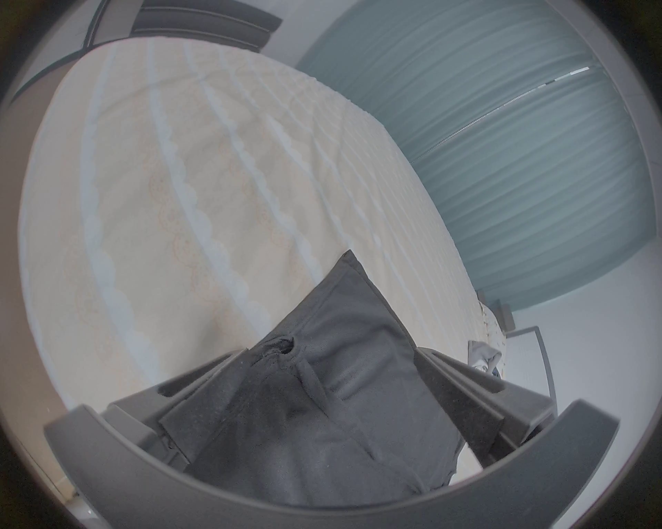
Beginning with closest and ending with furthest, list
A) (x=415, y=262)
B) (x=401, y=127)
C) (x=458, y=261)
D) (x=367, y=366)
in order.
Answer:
1. (x=367, y=366)
2. (x=415, y=262)
3. (x=458, y=261)
4. (x=401, y=127)

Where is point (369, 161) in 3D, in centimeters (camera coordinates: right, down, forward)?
(10.9, -27.9, 43.7)

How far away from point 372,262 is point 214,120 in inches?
11.04

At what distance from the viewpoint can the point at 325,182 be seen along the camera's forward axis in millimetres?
252

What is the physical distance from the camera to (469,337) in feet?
1.950

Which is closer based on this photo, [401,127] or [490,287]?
[401,127]

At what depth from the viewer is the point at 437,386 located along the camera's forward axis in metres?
0.066

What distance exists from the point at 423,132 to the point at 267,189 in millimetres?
1561

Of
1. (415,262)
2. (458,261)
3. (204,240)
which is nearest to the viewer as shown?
(204,240)

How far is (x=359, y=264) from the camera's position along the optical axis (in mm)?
227

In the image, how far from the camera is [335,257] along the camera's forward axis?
0.210 metres

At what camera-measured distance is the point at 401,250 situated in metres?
0.353

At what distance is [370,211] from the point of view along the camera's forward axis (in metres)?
0.316

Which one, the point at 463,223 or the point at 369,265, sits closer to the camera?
the point at 369,265

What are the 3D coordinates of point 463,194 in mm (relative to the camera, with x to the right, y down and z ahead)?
(1071, -555, 1165)

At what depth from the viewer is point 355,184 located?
31.8 centimetres

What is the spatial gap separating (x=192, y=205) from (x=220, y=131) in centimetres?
11.0

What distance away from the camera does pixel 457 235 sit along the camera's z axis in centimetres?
132.4

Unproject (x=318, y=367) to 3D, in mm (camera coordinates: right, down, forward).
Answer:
(-9, 88, 141)

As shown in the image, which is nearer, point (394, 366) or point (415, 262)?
point (394, 366)

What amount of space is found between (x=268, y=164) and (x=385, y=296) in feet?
0.768

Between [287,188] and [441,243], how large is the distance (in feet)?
2.483
